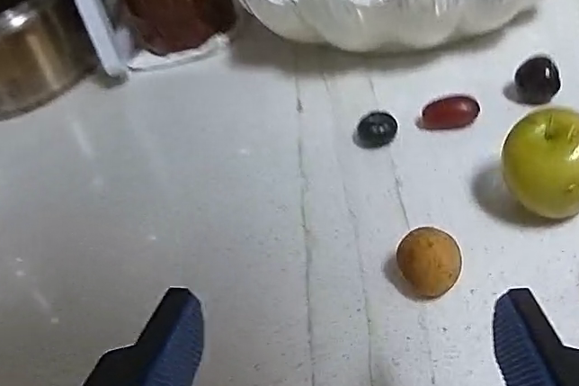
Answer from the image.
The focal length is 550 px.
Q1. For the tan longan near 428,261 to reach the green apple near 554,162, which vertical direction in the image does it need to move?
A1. up

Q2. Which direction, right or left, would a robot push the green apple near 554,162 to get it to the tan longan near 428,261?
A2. left

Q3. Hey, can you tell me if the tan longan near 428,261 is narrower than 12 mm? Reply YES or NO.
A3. NO

